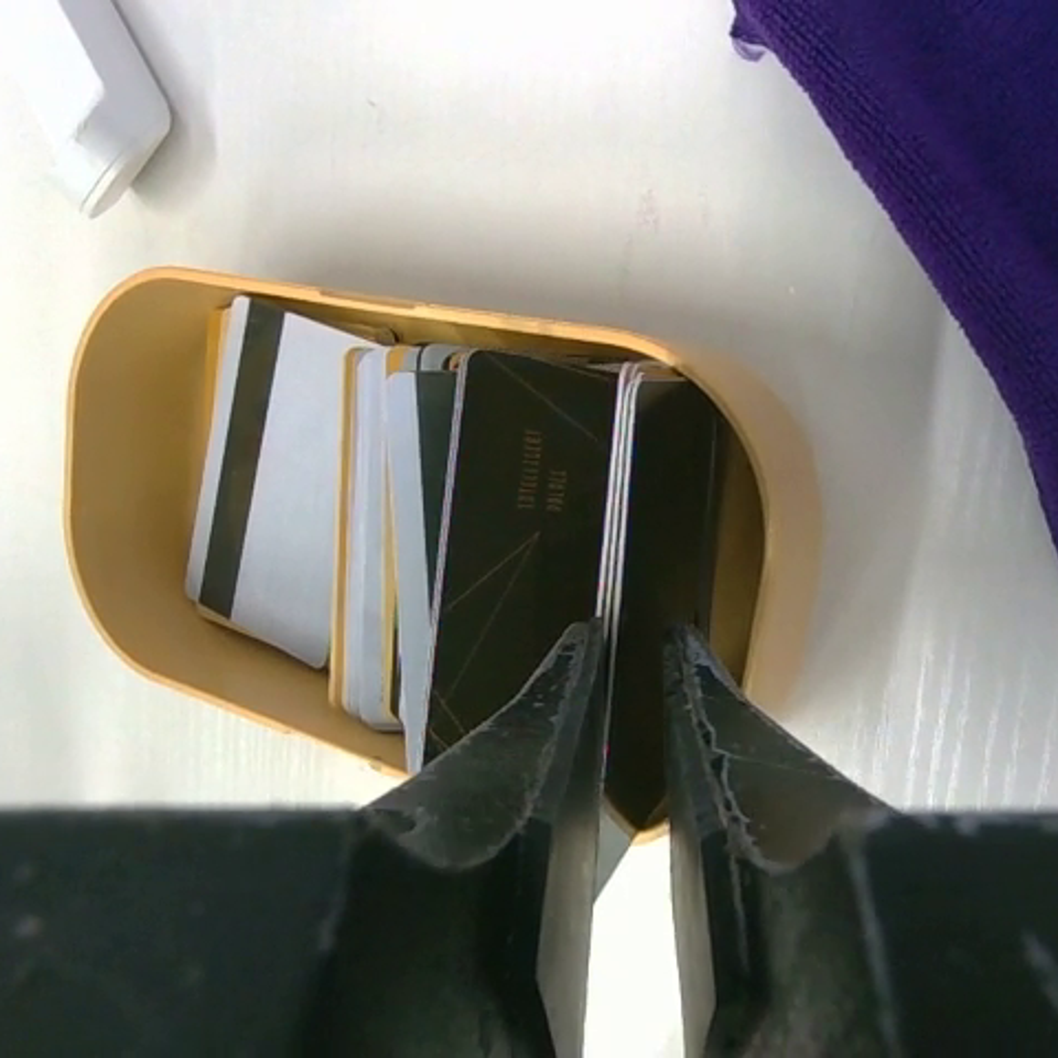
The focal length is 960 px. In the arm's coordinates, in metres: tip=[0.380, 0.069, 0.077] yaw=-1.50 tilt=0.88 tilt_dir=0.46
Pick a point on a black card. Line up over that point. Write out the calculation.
Black card: pixel (532, 435)
Going straight down, the gripper lands at: (646, 632)
Error right in the image ≈ -0.020 m
Error up in the image ≈ 0.031 m
Image right, in the arm's axes = (cos(yaw), sin(yaw)) = (cos(-1.50), sin(-1.50)) = (0.071, -0.997)
Image up, in the arm's axes = (-sin(yaw), cos(yaw)) = (0.997, 0.071)
Move = error right × image right + error up × image up = -0.020 × (0.071, -0.997) + 0.031 × (0.997, 0.071) = (0.029, 0.022) m
Target = tip + move = (0.380, 0.069) + (0.029, 0.022) = (0.409, 0.091) m
Length of the move = √(0.029² + 0.022²) = 0.036 m
Lined up before the move (within 0.02 m)? 0.036 ≥ 0.02, so no
